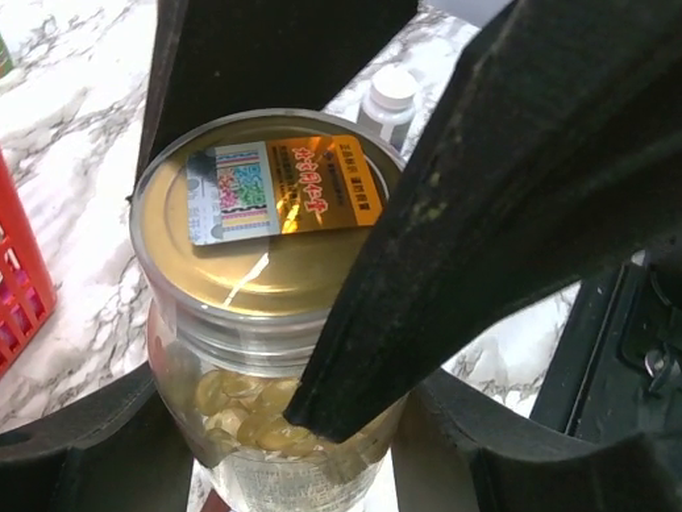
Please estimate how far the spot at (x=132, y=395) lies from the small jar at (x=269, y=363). 4.0cm.
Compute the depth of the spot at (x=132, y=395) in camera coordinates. 9.2cm.
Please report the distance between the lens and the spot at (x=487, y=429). 7.8cm.
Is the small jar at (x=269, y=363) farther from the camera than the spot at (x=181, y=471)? No.
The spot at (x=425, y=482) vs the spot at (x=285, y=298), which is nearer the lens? The spot at (x=285, y=298).
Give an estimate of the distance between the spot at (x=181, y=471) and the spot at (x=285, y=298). 7.6cm.
